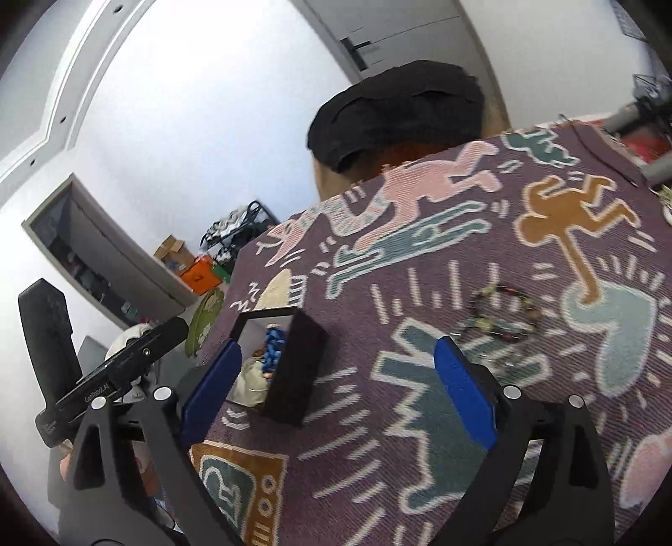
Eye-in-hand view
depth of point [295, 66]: 46.8 in
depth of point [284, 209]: 77.7 in
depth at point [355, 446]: 7.4 in
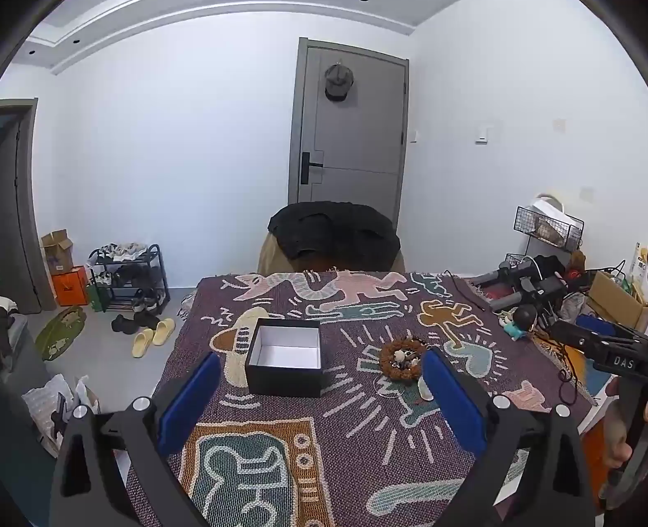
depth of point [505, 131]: 33.8 in
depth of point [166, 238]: 66.6 in
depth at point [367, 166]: 72.3 in
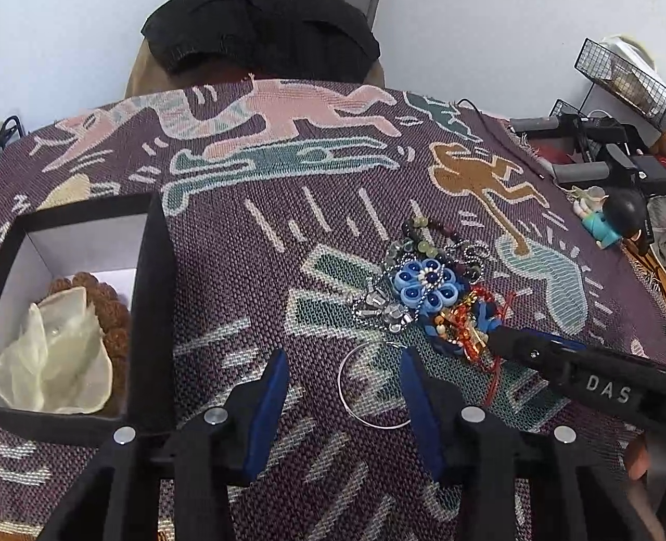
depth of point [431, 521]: 4.6 in
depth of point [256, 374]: 6.2 in
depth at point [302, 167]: 10.9 in
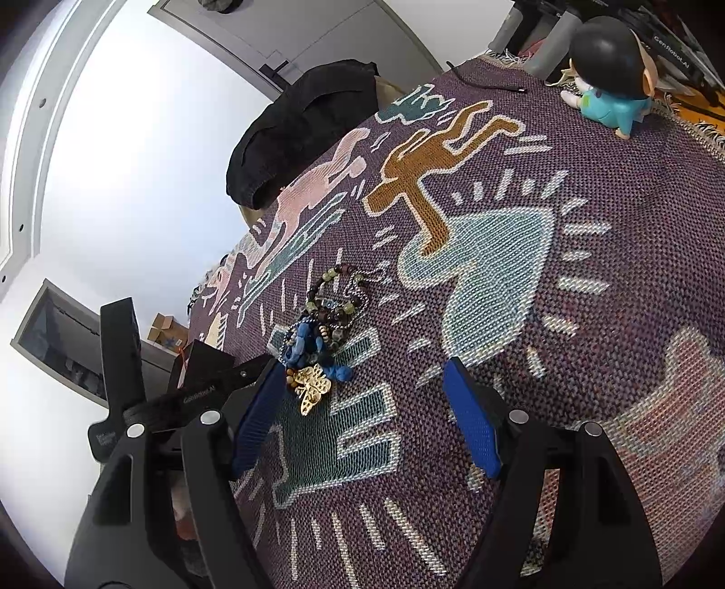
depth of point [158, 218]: 61.6 in
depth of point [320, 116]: 21.4 in
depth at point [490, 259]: 6.1 in
